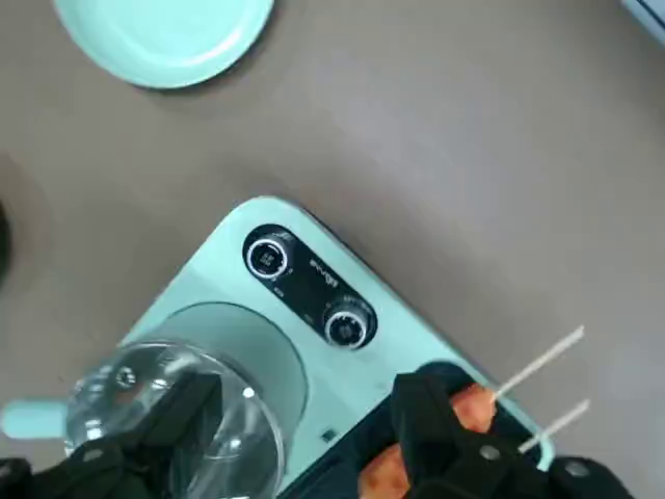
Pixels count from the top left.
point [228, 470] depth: 27.4 centimeters.
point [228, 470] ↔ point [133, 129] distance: 31.2 centimeters.
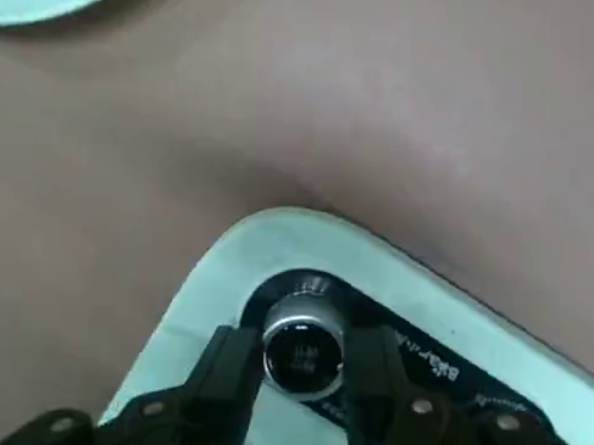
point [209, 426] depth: 11.2 centimeters.
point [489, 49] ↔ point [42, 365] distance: 27.5 centimeters.
